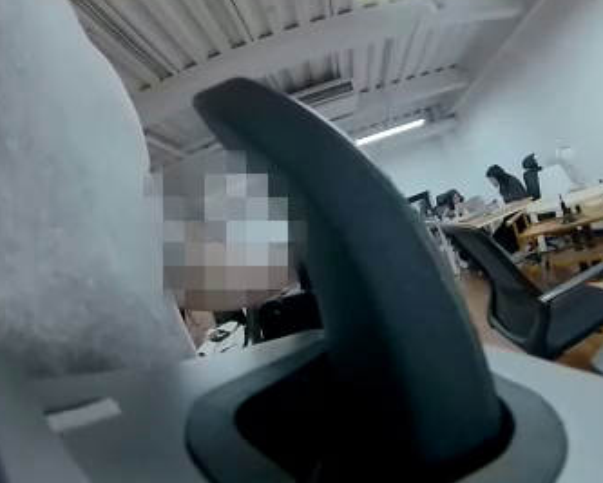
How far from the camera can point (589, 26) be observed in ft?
3.244

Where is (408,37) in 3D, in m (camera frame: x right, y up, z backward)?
(1.058, 2.257, -2.333)

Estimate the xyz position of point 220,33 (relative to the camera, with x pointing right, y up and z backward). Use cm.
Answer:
(-75.6, 161.4, -188.3)

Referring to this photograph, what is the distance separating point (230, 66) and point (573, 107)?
10.868 feet

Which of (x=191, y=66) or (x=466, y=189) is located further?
(x=466, y=189)

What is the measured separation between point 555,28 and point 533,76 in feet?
2.149

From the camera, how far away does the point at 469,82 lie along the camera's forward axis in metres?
3.041

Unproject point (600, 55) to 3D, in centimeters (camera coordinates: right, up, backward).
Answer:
(237.0, 151.9, -103.5)

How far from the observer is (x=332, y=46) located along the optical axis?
1.938m

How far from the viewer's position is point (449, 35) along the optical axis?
2343 millimetres

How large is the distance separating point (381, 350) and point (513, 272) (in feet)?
2.923

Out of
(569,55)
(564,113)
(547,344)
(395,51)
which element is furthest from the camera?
(395,51)

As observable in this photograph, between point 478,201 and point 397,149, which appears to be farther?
point 397,149

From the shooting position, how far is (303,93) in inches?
110.85

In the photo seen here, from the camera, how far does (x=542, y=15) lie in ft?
4.568

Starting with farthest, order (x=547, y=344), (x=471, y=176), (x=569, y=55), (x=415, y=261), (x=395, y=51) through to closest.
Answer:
(x=471, y=176)
(x=395, y=51)
(x=569, y=55)
(x=547, y=344)
(x=415, y=261)

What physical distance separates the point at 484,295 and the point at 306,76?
3.071 metres

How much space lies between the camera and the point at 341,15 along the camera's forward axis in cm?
188.8

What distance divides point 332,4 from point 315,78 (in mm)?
1109

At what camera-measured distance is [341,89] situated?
2734 millimetres

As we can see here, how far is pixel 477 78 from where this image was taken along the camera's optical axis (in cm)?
284.6

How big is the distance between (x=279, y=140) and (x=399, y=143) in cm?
483.5
